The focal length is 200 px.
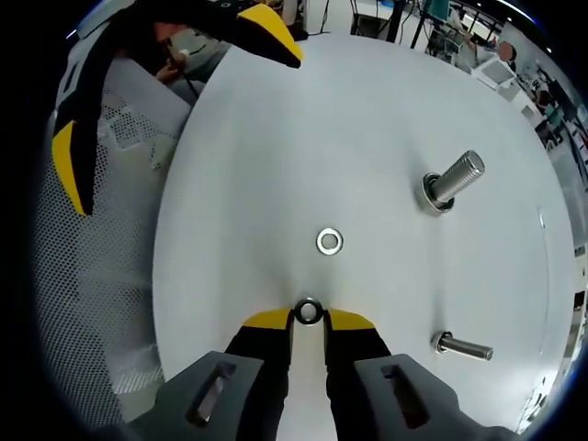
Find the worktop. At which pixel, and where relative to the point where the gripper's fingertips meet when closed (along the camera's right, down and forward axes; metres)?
(275, 138), offset (-0.028, -0.140, 0.038)

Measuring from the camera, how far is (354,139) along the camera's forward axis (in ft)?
0.533

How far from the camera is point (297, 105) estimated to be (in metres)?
0.178

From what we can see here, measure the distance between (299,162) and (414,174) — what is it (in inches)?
4.12

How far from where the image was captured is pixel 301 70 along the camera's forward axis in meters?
0.204

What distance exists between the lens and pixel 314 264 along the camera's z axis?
0.130m

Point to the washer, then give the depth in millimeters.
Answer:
(308, 312), 119 millimeters

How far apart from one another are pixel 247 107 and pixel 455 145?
24.7 cm

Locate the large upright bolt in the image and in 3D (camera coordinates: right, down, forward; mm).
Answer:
(451, 181), at (106, -30, 105)

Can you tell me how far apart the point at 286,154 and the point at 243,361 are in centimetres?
14.9

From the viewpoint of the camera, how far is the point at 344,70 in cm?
20.5

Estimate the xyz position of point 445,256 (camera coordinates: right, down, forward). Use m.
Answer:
(0.120, 0.027, 0.129)

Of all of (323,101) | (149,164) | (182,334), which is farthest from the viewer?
(323,101)

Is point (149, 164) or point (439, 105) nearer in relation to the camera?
point (149, 164)

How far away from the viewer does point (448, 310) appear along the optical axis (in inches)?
4.54

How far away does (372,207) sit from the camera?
0.467 ft

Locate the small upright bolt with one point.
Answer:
(463,345)

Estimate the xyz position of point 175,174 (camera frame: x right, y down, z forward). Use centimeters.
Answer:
(-12.2, -4.9, 15.6)

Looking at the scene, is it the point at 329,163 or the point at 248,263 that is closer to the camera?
the point at 248,263

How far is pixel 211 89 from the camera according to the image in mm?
197

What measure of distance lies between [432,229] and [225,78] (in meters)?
0.311
